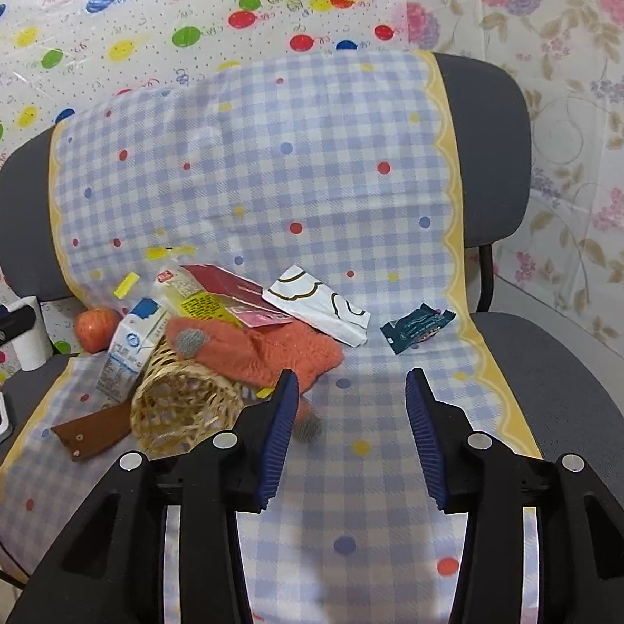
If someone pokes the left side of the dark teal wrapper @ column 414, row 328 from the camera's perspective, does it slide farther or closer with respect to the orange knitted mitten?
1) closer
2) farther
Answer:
2)
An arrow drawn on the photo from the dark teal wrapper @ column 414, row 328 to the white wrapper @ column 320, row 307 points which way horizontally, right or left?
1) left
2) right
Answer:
1)
